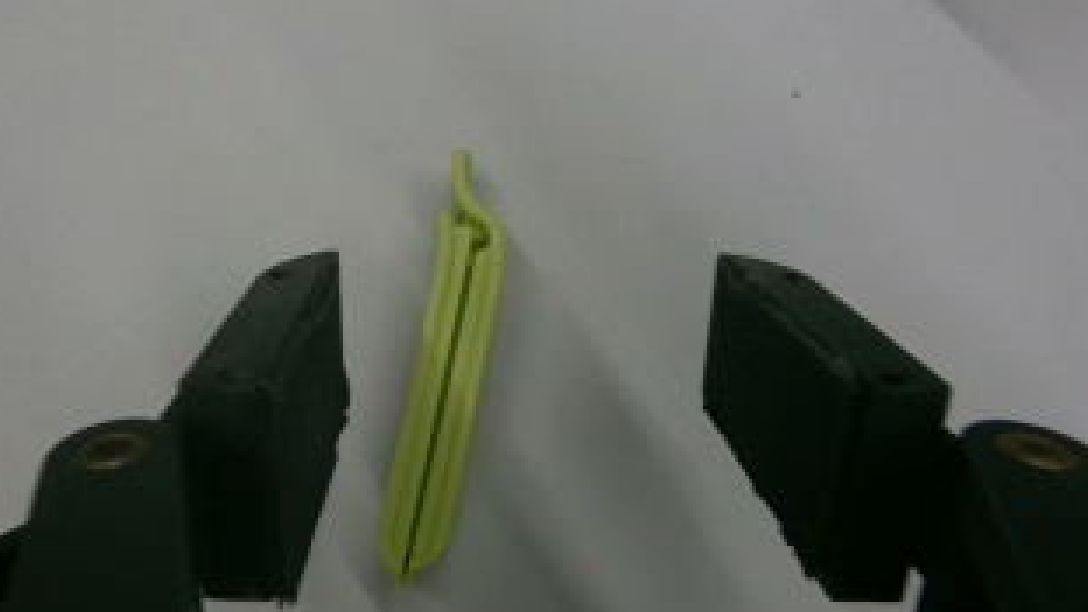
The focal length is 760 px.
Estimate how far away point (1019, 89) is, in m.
0.144
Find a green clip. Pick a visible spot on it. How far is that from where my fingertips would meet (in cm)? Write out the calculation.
Where the fingertips would meet: pixel (524, 309), depth ≈ 11.2 cm
Green clip: pixel (446, 386), depth ≈ 12.1 cm
Ahead = object depth − fingertip depth = 12.1 − 11.2 = 0.9 cm
Right of the fingertips ≈ -1.2 cm
Down from the fingertips ≈ 1.3 cm
Distance = √(ahead² + right² + down²) = √(0.9² + (-1.2)² + 1.3²) = 2.0 cm
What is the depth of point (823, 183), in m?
0.137
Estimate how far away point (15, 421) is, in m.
0.122
